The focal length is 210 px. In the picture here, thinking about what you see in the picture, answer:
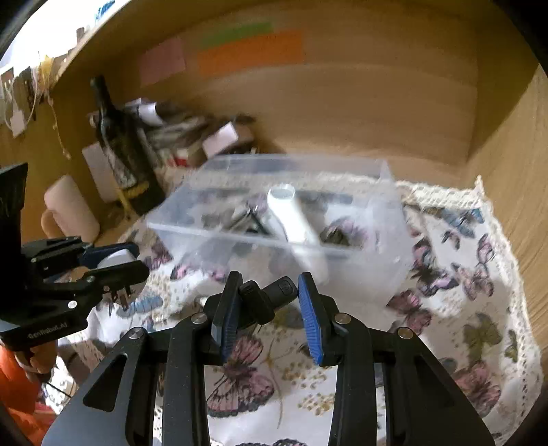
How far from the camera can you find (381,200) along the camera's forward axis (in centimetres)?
28.1

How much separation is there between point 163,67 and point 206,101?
0.142 m

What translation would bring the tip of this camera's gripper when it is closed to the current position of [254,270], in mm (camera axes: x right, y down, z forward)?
(-14, 4, 70)

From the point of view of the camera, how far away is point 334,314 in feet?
0.268

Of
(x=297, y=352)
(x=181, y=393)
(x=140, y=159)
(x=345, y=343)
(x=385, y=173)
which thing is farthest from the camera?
(x=140, y=159)

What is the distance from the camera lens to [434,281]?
0.175 m

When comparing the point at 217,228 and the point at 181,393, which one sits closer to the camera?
the point at 181,393

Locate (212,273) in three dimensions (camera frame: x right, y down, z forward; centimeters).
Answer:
(-6.4, 5.2, 23.2)

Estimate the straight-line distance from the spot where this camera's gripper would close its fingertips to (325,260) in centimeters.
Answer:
5.0

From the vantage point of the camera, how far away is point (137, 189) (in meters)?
0.323

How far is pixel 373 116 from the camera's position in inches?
11.33

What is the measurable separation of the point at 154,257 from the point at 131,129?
22.6 cm

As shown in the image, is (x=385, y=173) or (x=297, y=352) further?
(x=385, y=173)

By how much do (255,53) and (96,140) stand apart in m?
0.387

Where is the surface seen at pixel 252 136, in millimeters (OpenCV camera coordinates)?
(-32, -176, 380)

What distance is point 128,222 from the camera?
361 mm

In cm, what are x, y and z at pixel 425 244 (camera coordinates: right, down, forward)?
(19.7, 2.0, 21.2)

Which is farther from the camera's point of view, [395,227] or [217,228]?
[217,228]

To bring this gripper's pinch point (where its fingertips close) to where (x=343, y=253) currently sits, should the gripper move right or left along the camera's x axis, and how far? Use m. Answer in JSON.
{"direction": "right", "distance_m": 0.052}

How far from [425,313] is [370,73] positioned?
13.31 inches

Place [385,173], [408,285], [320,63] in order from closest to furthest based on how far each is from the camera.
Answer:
[408,285], [385,173], [320,63]

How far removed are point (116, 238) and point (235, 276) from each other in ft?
1.125

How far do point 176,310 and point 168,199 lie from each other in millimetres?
128

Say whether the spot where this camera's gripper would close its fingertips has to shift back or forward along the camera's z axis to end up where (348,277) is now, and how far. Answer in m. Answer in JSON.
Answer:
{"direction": "forward", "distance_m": 0.032}

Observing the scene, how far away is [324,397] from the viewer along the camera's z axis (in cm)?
12.3

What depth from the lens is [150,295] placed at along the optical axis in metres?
0.220

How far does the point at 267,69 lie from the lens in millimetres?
289
